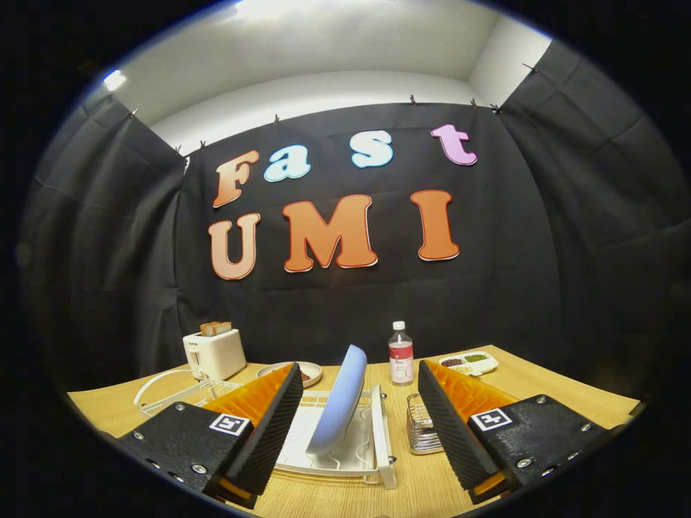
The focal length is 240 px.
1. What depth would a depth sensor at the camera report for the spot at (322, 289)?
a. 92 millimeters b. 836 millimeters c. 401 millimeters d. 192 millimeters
b. 836 millimeters
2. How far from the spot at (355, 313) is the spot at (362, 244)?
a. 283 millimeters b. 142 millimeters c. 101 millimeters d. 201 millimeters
a. 283 millimeters
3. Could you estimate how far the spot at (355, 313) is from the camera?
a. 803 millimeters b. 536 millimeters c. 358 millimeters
a. 803 millimeters
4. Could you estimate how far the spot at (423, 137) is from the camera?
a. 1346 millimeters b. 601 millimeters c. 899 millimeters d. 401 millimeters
c. 899 millimeters
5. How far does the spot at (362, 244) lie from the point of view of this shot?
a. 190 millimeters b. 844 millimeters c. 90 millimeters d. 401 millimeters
b. 844 millimeters
